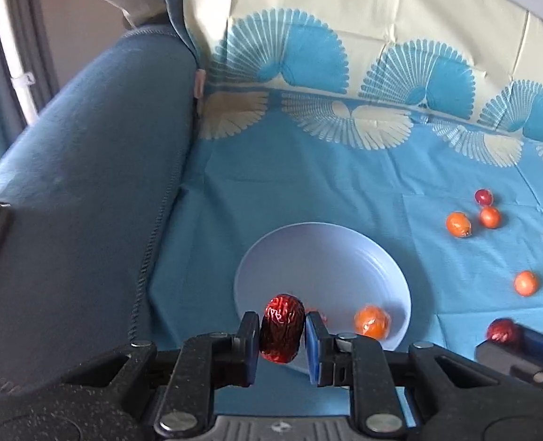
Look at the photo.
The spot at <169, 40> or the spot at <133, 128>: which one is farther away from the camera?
the spot at <169, 40>
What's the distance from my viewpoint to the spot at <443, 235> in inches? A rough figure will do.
19 inches
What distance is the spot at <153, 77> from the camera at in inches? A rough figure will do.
19 inches
